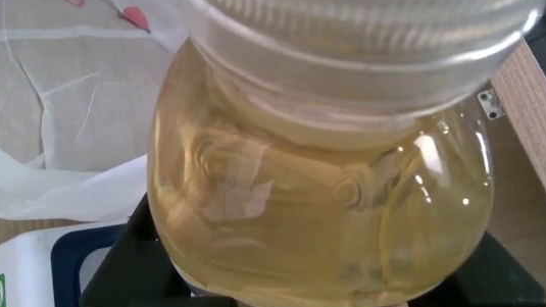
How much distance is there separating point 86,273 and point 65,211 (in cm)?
3.5

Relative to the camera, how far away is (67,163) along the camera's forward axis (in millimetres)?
223

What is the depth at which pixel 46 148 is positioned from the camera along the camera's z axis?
217 mm

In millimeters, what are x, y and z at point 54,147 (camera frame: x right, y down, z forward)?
(-151, -4, 221)

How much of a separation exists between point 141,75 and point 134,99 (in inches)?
1.12

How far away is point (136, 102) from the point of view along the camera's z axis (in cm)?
28.5

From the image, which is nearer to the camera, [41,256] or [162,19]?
[41,256]

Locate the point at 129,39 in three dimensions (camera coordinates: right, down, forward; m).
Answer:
(-0.135, -0.107, 0.304)

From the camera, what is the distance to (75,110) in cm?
24.4

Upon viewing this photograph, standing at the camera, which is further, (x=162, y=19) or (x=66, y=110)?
(x=162, y=19)

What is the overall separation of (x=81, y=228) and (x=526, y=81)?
272 millimetres

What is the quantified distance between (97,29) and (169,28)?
2.96 inches

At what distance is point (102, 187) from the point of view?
0.148 meters

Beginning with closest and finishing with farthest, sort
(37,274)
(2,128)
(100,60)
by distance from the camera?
1. (37,274)
2. (2,128)
3. (100,60)

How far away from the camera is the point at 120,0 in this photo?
0.307 metres

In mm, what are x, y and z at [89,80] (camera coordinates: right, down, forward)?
(-149, -60, 261)

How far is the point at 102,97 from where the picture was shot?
265mm

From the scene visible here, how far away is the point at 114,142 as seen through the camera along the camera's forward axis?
0.256 m

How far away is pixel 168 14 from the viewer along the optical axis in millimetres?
334

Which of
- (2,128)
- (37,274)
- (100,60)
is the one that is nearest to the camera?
(37,274)

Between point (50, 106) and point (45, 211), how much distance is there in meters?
0.127

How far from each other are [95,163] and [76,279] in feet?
0.365
